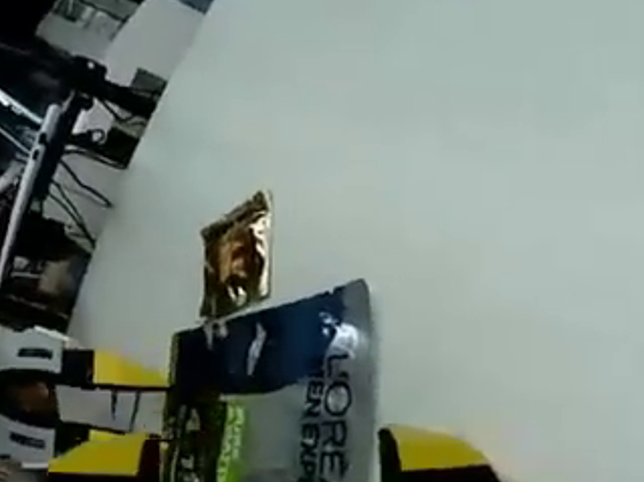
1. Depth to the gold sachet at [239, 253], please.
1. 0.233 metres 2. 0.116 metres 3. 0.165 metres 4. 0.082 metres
1
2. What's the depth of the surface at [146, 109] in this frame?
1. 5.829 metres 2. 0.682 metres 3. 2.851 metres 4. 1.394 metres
2
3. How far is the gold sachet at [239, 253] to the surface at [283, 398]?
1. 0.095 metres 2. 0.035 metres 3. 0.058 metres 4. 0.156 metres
1
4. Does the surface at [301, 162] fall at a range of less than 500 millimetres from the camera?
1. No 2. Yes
2
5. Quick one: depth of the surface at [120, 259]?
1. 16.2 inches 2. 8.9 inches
1
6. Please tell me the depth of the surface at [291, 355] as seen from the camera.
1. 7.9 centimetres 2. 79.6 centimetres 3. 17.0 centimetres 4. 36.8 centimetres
3
